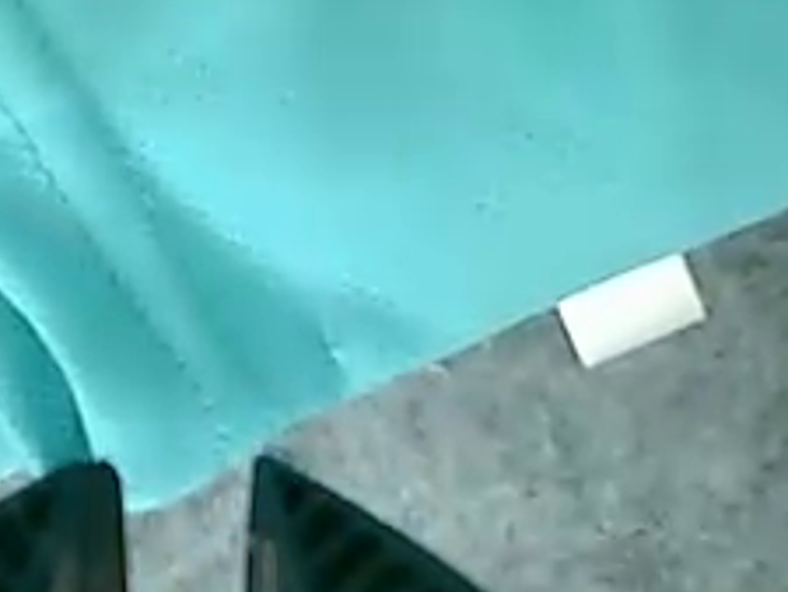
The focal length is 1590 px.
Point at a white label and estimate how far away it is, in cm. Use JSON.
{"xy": [632, 310], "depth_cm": 16.7}
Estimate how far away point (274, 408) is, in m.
0.161
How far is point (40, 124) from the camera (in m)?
0.151
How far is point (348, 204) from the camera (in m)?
0.156
